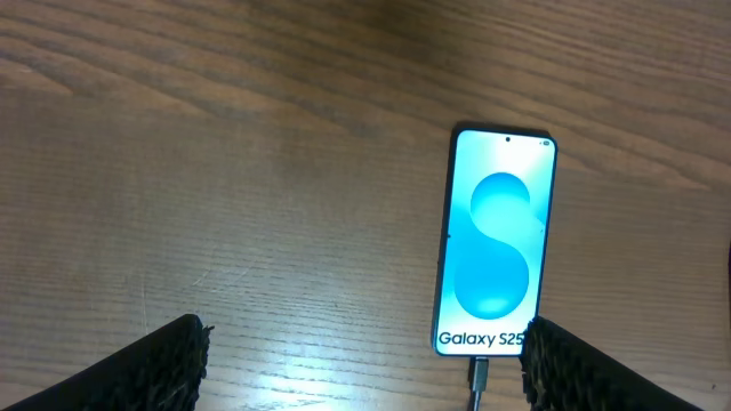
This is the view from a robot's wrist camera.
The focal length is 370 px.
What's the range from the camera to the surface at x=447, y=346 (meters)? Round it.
~0.26 m
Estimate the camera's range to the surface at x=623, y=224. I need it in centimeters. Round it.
~28 cm
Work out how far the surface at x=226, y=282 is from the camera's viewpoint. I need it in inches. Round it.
~9 in
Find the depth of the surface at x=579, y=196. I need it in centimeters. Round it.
~27 cm
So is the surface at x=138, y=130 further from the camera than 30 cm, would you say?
No
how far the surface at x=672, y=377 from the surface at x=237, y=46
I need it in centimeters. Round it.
~41 cm
